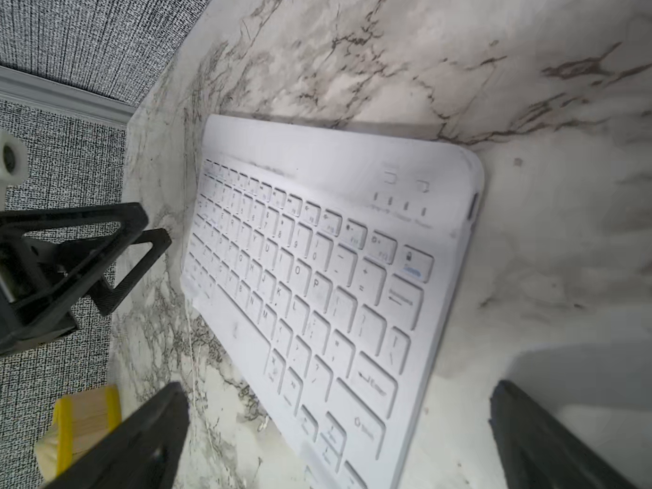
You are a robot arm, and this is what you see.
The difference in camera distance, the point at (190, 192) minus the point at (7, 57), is -21.9 centimetres.
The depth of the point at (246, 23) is 21.9 centimetres.
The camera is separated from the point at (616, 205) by 7.1 centimetres.
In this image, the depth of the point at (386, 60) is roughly 12.4 centimetres.
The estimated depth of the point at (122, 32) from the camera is 41.3 centimetres.
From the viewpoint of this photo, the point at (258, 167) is 19.8 centimetres away.
